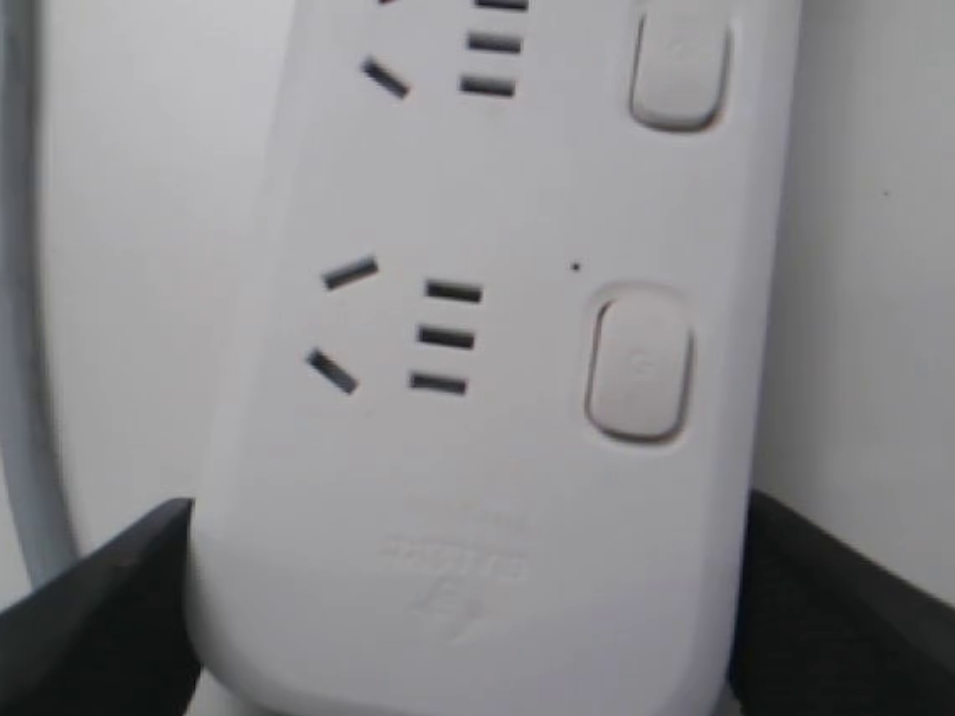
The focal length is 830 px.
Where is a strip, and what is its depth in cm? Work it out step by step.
Location: (474, 507)
Edge pixels: (245, 338), (759, 393)
Apparent span = √((759 − 245)² + (393 − 338)²) = 517 px
Actual span ≈ 6.6 cm
Depth = focal length × actual span / apparent span = 830 × 6.6 / 517 = 10.6 cm
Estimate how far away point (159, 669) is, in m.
0.099
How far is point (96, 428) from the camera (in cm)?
14.6
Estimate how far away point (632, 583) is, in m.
0.100
